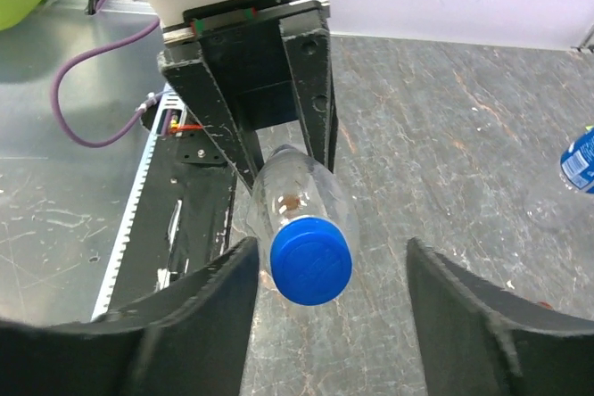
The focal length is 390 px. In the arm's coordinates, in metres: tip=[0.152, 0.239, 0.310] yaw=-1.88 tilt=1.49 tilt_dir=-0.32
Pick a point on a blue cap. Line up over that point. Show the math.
Blue cap: at (311, 257)
Going straight down, the gripper lands at: (332, 243)
Offset right in the picture ≈ -0.008 m
Offset up in the picture ≈ -0.010 m
Picture right, in the arm's axes = (cos(yaw), sin(yaw)) = (cos(-1.88), sin(-1.88)) = (-0.304, -0.953)
Picture up, in the arm's axes = (-sin(yaw), cos(yaw)) = (0.953, -0.304)
Move = offset right * picture right + offset up * picture up = -0.008 * (-0.304, -0.953) + (-0.010) * (0.953, -0.304) = (-0.007, 0.011) m
Target = tip + move = (0.152, 0.239) + (-0.007, 0.011) = (0.145, 0.250) m
Distance to move = sqrt((-0.007)^2 + 0.011^2) = 0.013 m
Already lined up (within 0.02 m)? 0.013 < 0.02, so yes
